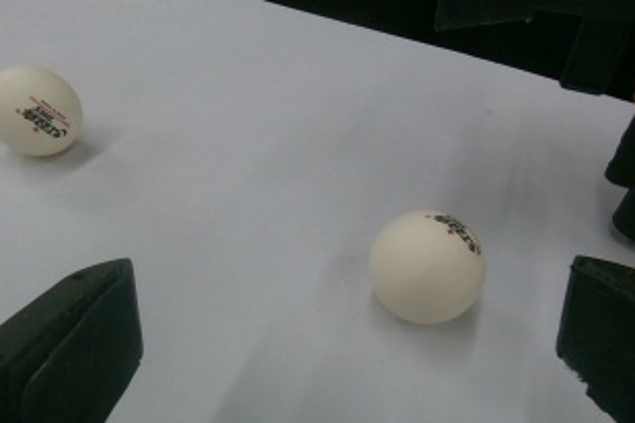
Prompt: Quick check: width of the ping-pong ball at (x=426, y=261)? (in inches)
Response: 1.4

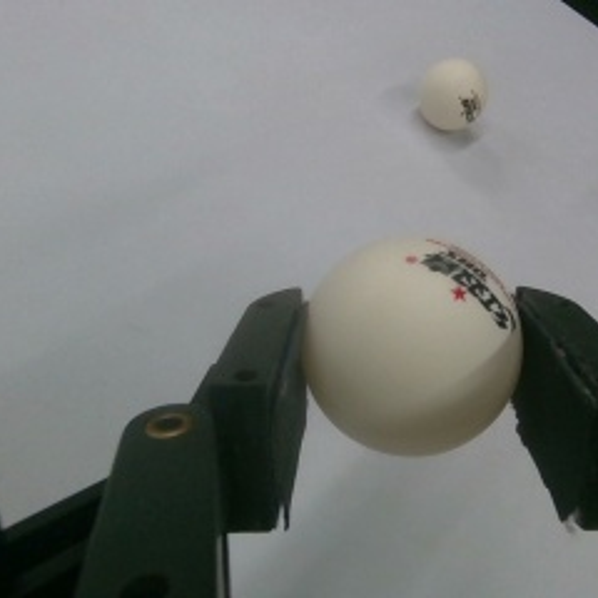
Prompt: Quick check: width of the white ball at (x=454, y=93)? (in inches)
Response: 1.4

